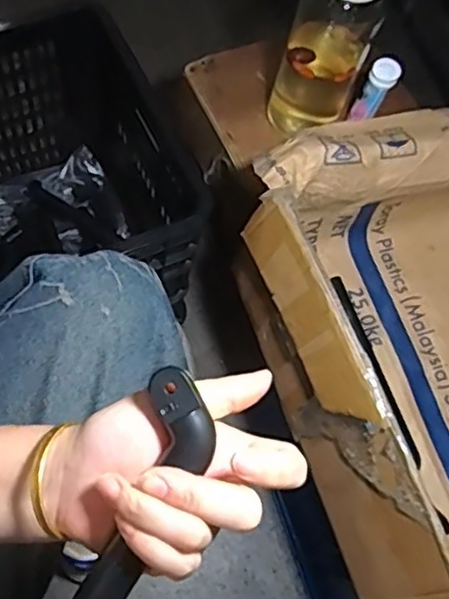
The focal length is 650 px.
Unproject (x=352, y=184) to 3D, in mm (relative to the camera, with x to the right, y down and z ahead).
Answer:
(131, -119, 710)

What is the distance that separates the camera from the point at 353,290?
0.78m

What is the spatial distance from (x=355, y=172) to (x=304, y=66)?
0.15 meters

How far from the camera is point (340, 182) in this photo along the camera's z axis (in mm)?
703

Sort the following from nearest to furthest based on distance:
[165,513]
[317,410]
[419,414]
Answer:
[165,513] < [317,410] < [419,414]

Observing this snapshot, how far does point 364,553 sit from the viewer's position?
0.63 meters

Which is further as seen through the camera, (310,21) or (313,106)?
(313,106)

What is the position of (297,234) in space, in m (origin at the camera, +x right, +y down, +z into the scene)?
(0.068, -0.062, 0.644)

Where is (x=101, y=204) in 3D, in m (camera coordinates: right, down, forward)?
(-0.198, -0.150, 1.032)

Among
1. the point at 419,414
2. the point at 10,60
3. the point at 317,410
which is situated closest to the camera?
the point at 317,410

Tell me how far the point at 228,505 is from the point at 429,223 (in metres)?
0.60

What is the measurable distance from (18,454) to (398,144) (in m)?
0.53

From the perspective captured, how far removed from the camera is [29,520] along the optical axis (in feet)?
1.07

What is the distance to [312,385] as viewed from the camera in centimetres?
64.4

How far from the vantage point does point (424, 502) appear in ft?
1.86

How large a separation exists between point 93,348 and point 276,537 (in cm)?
50.8

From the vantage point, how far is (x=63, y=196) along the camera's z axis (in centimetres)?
102.6

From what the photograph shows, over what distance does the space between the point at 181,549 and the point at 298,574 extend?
0.62 m

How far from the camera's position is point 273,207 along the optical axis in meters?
0.66

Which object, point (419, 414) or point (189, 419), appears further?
point (419, 414)

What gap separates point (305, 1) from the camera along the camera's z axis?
74.0cm

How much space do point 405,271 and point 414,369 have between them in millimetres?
117
